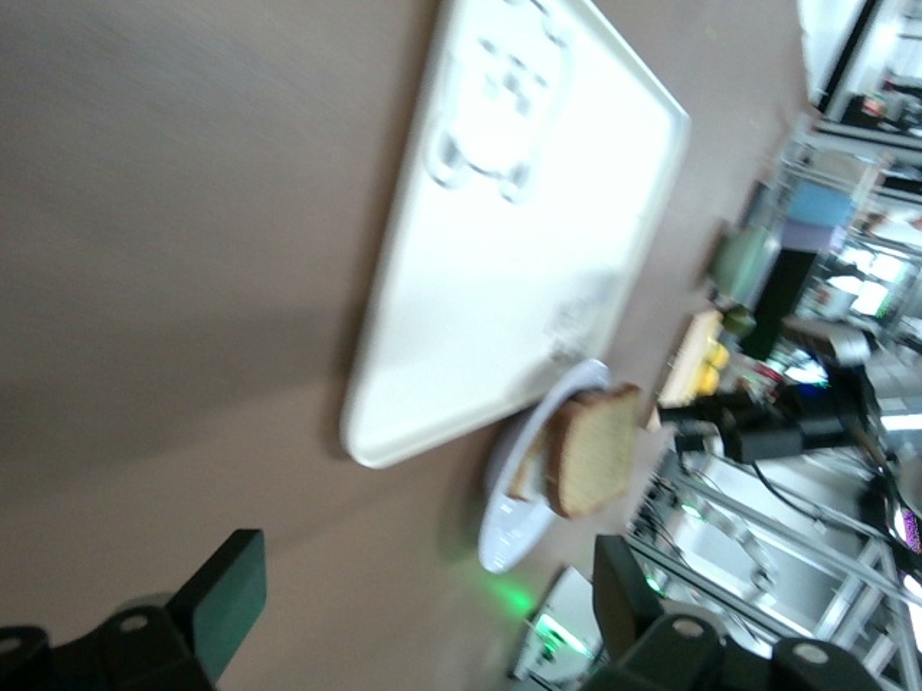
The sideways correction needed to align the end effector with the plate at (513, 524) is 5.7 centimeters right.
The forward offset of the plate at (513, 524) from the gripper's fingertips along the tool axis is 37.0 centimeters.
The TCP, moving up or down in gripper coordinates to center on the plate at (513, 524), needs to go 14.0 centimeters down.
